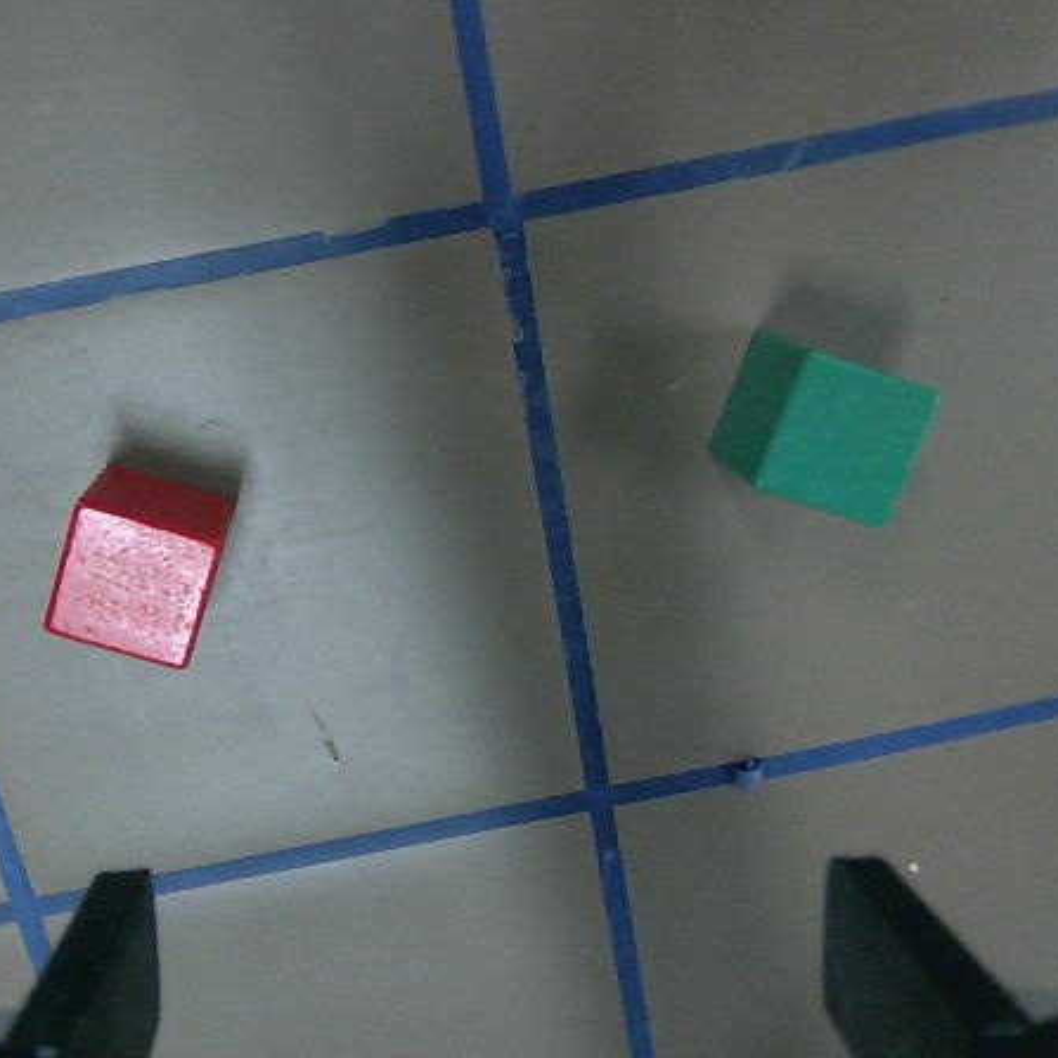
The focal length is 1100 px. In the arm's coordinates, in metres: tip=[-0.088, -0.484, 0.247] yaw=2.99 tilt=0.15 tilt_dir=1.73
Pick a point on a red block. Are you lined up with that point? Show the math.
Red block: at (145, 538)
Spot straight below the gripper: (402, 478)
Error right in the image: about -0.085 m
Error up in the image: about -0.005 m
Image right, in the arm's axes = (cos(yaw), sin(yaw)) = (cos(2.99), sin(2.99)) = (-0.989, 0.151)
Image up, in the arm's axes = (-sin(yaw), cos(yaw)) = (-0.151, -0.989)
Move = error right * image right + error up * image up = -0.085 * (-0.989, 0.151) + (-0.005) * (-0.151, -0.989) = (0.085, -0.008) m
Goal = tip + move = (-0.088, -0.484) + (0.085, -0.008) = (-0.003, -0.492) m
Distance to move = sqrt(0.085^2 + (-0.008)^2) = 0.085 m
Lined up (within 0.02 m)? 0.085 >= 0.02, so no
